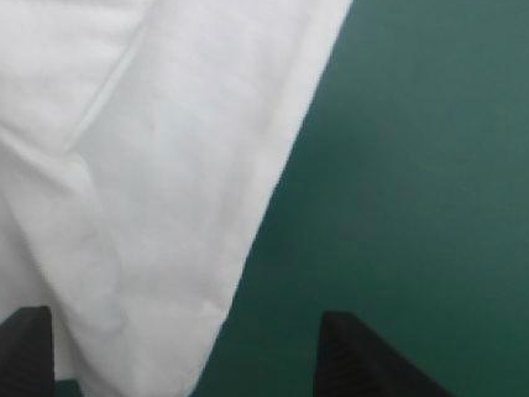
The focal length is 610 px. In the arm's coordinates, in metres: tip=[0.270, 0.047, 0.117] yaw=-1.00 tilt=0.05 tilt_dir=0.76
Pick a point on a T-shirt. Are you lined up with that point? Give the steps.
T-shirt: pixel (143, 346)
Spot straight below the gripper: (184, 278)
Error right in the picture ≈ -0.010 m
Error up in the picture ≈ -0.017 m
Picture right, in the arm's axes = (cos(yaw), sin(yaw)) = (cos(-1.00), sin(-1.00)) = (0.540, -0.841)
Picture up, in the arm's axes = (-sin(yaw), cos(yaw)) = (0.841, 0.540)
Move = error right · picture right + error up · picture up = -0.010 · (0.540, -0.841) + (-0.017) · (0.841, 0.540) = (-0.020, -0.001) m
Target = tip + move = (0.270, 0.047) + (-0.020, -0.001) = (0.250, 0.046) m
Distance to move = √((-0.020)² + (-0.001)²) = 0.02002 m
Lined up (within 0.02 m)? 0.02002 ≥ 0.02, so no
